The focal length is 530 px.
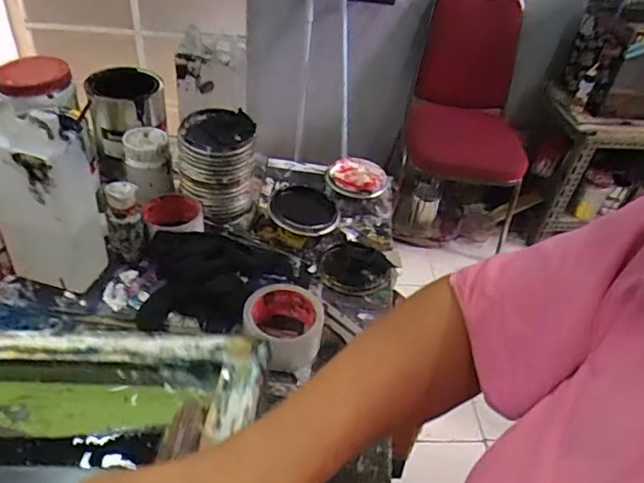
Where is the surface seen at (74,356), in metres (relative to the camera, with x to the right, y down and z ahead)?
(-0.223, 0.103, 0.481)

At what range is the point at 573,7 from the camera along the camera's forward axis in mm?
2045

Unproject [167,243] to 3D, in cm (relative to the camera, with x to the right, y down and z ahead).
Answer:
(-20.0, 0.2, 68.9)

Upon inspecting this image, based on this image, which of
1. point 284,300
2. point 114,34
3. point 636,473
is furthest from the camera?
point 114,34

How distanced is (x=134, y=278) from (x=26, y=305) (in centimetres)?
12.7

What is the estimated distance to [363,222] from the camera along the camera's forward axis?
850mm

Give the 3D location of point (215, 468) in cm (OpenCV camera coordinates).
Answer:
(-5.9, 12.7, 29.7)

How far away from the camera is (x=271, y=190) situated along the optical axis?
35.81 inches

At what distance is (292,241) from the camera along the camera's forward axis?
2.491 feet

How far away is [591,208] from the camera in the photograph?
2.098 m

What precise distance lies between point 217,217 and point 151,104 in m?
0.189

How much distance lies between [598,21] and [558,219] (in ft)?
2.565

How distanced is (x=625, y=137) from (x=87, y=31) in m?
2.048

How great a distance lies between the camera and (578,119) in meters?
1.897

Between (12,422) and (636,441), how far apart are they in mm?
483

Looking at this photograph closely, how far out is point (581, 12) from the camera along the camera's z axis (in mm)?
2053

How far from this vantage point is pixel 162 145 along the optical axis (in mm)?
747

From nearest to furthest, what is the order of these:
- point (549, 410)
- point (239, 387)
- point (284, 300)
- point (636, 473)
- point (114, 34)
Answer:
point (636, 473) < point (549, 410) < point (239, 387) < point (284, 300) < point (114, 34)

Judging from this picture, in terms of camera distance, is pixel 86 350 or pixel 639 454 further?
pixel 86 350

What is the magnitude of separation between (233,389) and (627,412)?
298 mm

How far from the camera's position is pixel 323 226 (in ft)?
2.496

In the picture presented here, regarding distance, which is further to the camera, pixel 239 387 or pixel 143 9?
pixel 143 9

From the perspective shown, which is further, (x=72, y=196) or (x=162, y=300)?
(x=162, y=300)
